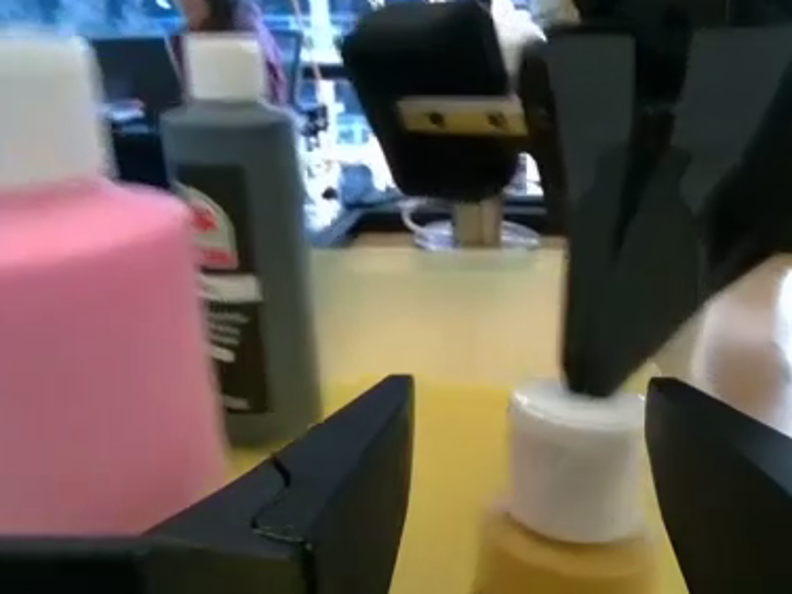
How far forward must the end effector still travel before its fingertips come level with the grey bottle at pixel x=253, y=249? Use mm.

153

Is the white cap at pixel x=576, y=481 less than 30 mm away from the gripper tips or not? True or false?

True

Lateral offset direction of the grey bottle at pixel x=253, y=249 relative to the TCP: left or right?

left

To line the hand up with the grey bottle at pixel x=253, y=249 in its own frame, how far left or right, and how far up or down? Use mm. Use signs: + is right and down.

-91, 20

